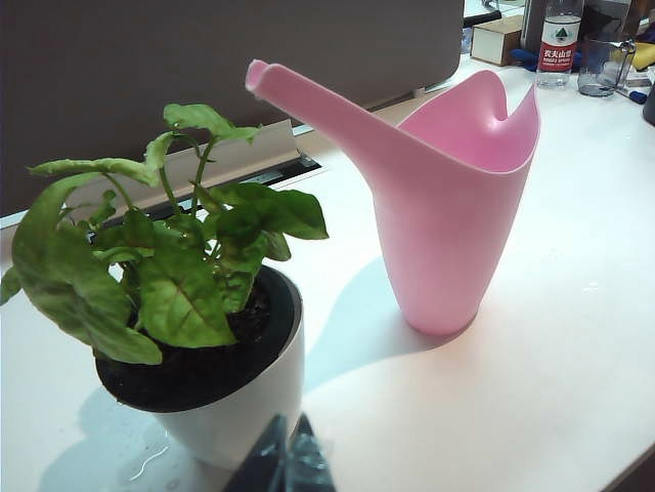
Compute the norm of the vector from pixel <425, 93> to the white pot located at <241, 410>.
Around 85.8 cm.

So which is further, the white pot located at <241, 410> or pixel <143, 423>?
Pixel <143, 423>.

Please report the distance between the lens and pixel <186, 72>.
Around 69.5 cm.

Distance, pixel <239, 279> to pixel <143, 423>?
Around 24.3 cm.

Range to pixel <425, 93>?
Around 99.3 cm.

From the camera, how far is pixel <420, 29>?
Around 88.5 cm.

